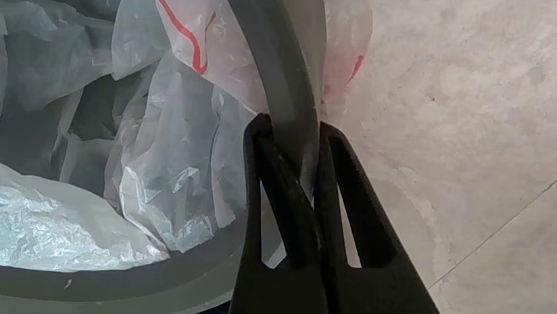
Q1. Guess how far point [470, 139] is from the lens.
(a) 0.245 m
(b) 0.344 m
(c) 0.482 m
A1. c

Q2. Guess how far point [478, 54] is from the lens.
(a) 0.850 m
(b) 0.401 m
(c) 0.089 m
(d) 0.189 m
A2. b

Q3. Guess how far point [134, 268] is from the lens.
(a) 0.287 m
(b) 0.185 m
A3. b

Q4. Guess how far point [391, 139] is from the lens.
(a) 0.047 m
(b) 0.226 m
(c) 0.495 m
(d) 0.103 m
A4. c

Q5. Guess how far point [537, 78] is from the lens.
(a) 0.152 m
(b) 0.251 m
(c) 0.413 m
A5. c

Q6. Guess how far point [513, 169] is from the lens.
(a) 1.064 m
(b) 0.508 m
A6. b

